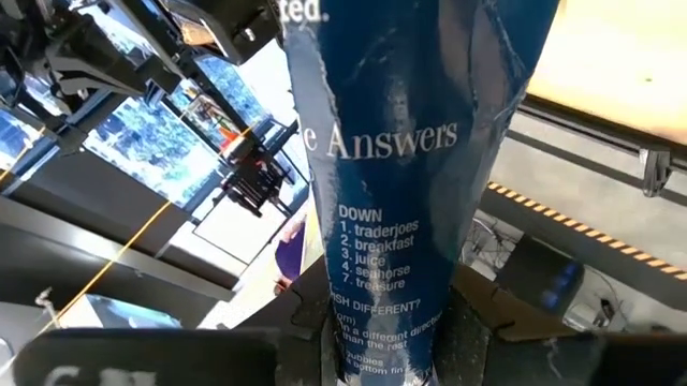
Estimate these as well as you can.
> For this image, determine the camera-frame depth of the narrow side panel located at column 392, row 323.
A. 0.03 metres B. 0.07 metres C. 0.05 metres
B.
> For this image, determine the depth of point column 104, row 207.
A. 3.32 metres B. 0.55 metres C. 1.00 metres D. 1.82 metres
A.
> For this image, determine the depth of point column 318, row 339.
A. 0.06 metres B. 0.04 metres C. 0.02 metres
A.
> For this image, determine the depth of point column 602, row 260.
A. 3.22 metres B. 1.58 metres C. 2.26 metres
C.
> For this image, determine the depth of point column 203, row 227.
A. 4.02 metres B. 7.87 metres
A.
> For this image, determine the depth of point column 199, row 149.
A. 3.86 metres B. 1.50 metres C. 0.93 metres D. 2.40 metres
A.
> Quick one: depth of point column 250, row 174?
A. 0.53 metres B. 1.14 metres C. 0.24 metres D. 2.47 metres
D.
